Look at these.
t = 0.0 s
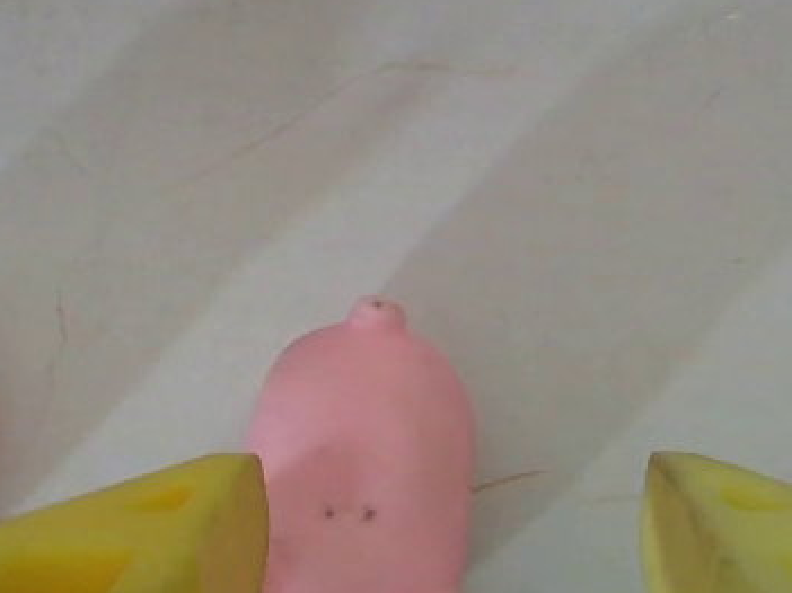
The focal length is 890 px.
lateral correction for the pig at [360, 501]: Left: 11 mm.
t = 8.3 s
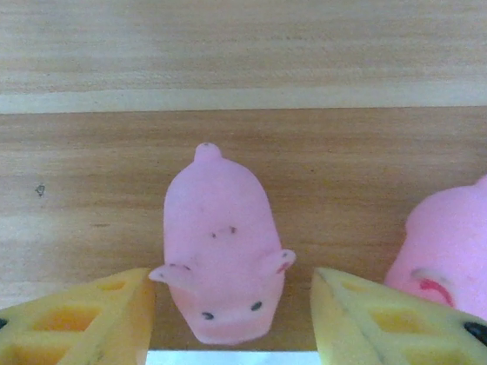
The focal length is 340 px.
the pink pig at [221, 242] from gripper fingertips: 24 mm.
